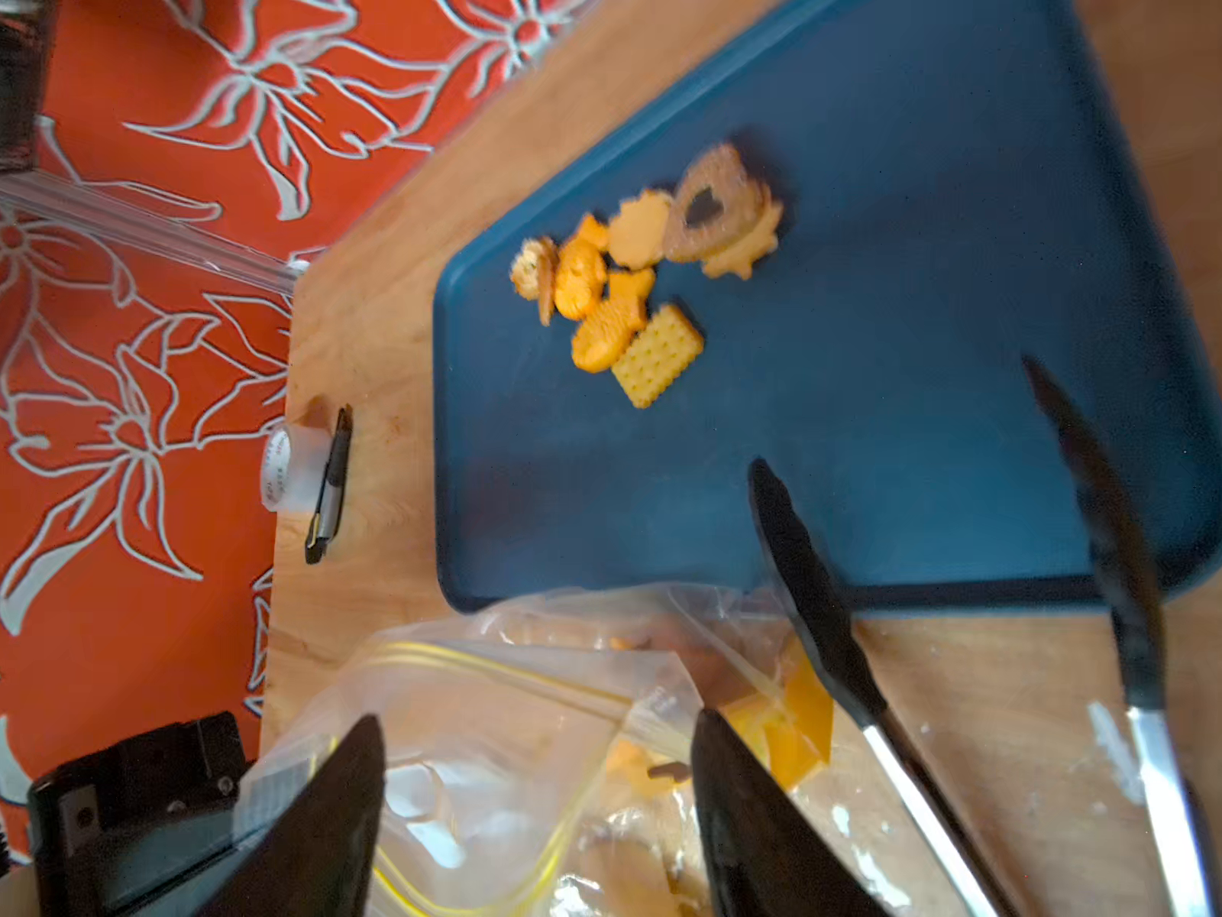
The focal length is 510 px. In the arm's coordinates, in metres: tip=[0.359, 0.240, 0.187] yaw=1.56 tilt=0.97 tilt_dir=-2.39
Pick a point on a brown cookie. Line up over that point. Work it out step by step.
Brown cookie: at (718, 199)
Going straight down, the gripper lands at: (808, 646)
Gap right in the picture: about -0.029 m
Gap up in the picture: about 0.188 m
Picture right, in the arm's axes = (cos(yaw), sin(yaw)) = (cos(1.56), sin(1.56)) = (0.011, 1.000)
Picture up, in the arm's axes = (-sin(yaw), cos(yaw)) = (-1.000, 0.011)
Move = gap right * picture right + gap up * picture up = -0.029 * (0.011, 1.000) + 0.188 * (-1.000, 0.011) = (-0.188, -0.027) m
New position = tip + move = (0.359, 0.240) + (-0.188, -0.027) = (0.171, 0.213) m
Distance to move = sqrt((-0.188)^2 + (-0.027)^2) = 0.190 m
Lined up to begin with (within 0.02 m)? 0.190 >= 0.02, so no
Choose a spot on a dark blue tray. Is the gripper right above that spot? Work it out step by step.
Dark blue tray: at (926, 125)
Going straight down, the gripper lands at: (808, 646)
Gap right in the picture: about 0.050 m
Gap up in the picture: about 0.196 m
Picture right, in the arm's axes = (cos(yaw), sin(yaw)) = (cos(1.56), sin(1.56)) = (0.011, 1.000)
Picture up, in the arm's axes = (-sin(yaw), cos(yaw)) = (-1.000, 0.011)
Move = gap right * picture right + gap up * picture up = 0.050 * (0.011, 1.000) + 0.196 * (-1.000, 0.011) = (-0.195, 0.052) m
New position = tip + move = (0.359, 0.240) + (-0.195, 0.052) = (0.164, 0.292) m
Distance to move = sqrt((-0.195)^2 + 0.052^2) = 0.202 m
Lined up (within 0.02 m)? 0.202 >= 0.02, so no
